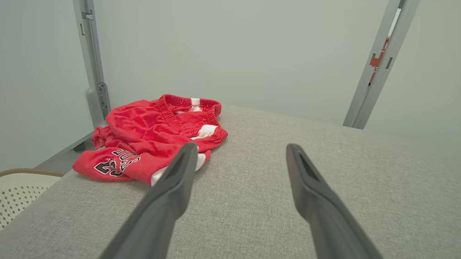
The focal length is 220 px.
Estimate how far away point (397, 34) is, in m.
0.638
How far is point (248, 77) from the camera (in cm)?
79.2
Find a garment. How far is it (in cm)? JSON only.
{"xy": [153, 126], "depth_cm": 34.0}
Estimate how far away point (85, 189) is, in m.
0.265
